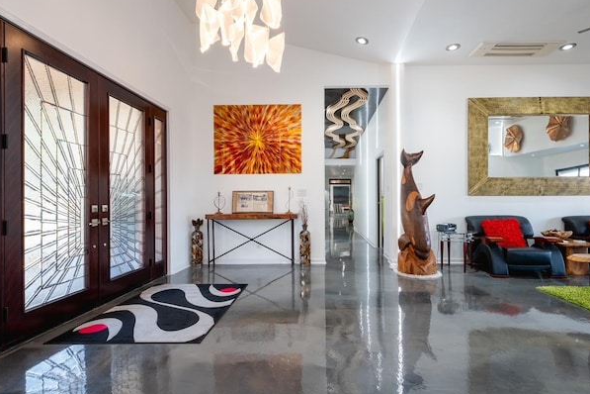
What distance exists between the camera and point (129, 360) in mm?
2287

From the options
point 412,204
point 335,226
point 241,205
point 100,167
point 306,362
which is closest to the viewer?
point 306,362

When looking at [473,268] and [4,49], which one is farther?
[473,268]

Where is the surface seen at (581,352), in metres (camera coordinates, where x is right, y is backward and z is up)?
(2.17, -2.27, -1.18)

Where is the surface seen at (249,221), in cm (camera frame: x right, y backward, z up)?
(-81, -558, -44)

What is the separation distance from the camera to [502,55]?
488cm

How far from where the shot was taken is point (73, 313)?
311 cm

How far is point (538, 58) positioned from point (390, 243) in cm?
389

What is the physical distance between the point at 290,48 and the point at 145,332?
15.9ft

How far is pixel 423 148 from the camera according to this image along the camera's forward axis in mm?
5361

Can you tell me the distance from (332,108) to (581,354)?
5.78 meters

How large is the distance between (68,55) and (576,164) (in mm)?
7454

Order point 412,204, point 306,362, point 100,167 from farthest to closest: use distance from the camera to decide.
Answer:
1. point 412,204
2. point 100,167
3. point 306,362

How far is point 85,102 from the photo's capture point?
10.9 feet

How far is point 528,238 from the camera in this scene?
4878mm

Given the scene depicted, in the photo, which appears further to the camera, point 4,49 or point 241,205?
point 241,205

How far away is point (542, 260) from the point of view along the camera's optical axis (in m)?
4.28

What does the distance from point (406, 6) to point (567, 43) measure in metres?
2.72

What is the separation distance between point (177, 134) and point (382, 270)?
4027 millimetres

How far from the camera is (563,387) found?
185cm

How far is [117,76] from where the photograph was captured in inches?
144

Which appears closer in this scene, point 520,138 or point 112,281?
point 112,281

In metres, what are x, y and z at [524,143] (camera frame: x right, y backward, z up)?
(4.00, -5.26, 0.94)
